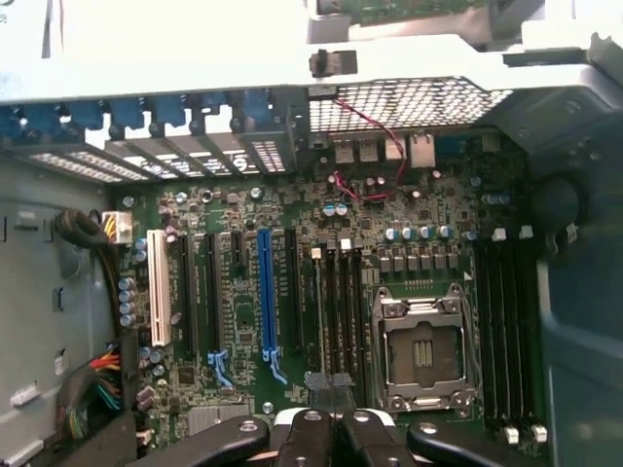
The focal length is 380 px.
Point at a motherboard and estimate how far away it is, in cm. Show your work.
Pixel: (267, 284)
Opposite edges: (122, 318), (525, 294)
Size in pixels = √((525 − 122)² + (318 − 294)²) = 404 px
Physical size ≈ 30.9 cm
Depth = focal length × physical size ÷ size in pixels = 380 × 30.9 ÷ 404 = 29.1 cm
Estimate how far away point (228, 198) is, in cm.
29.7
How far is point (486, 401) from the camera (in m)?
0.290
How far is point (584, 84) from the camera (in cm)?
16.4
